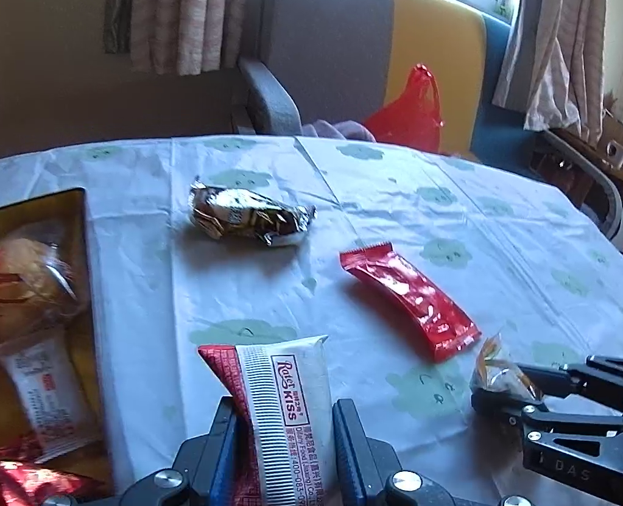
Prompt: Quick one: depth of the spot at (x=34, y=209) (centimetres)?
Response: Maybe 22.6 centimeters.

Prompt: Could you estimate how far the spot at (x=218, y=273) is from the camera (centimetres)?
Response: Around 27.8 centimeters.

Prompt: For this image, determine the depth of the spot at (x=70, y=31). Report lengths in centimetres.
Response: Its depth is about 93.7 centimeters.

